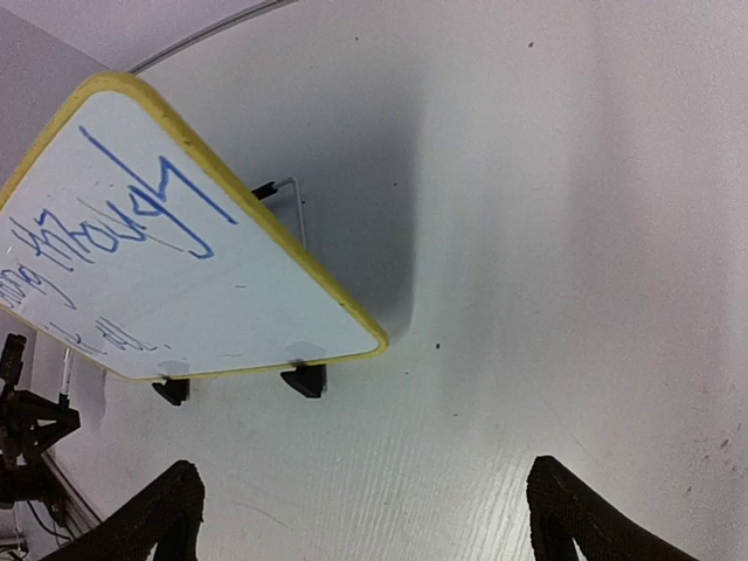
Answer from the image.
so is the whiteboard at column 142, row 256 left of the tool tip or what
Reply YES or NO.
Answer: YES
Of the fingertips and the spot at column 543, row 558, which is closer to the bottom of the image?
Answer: The spot at column 543, row 558
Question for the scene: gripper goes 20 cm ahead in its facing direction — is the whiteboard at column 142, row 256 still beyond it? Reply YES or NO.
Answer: NO
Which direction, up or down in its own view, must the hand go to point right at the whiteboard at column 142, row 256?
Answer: Up
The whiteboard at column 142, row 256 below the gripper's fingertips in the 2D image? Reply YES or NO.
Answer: NO
